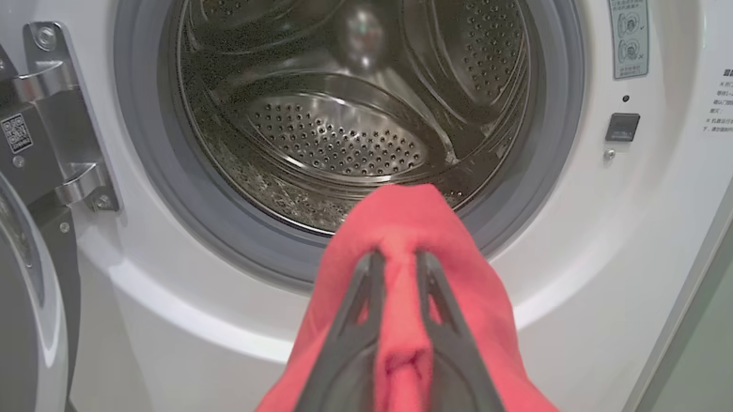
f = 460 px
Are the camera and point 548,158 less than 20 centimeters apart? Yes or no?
no

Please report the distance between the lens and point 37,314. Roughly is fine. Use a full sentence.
Along the camera's viewing axis, point 37,314 is 22 centimeters out.

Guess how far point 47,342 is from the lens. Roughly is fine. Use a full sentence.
From the viewpoint of this photo, point 47,342 is 22 centimeters away.

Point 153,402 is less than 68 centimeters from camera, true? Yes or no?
yes

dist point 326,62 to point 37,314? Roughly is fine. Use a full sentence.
Going straight from point 326,62 to point 37,314 covers 54 centimeters.

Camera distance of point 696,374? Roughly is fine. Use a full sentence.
From the look of it, point 696,374 is 48 centimeters from the camera.

